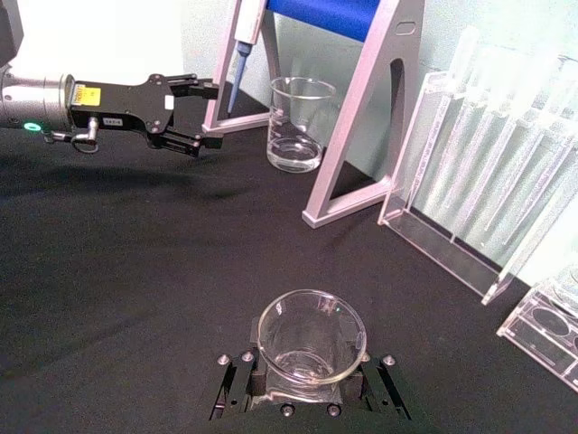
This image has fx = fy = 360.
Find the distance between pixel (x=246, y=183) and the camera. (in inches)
Estimated at 19.6 in.
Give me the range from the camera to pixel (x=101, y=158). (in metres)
Roughly 0.510 m.
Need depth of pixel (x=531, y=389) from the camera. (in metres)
Maybe 0.294 m.
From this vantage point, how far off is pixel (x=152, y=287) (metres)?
It's roughly 0.340 m from the lens.
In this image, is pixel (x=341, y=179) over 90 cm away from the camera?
No.
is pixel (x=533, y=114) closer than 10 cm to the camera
No.
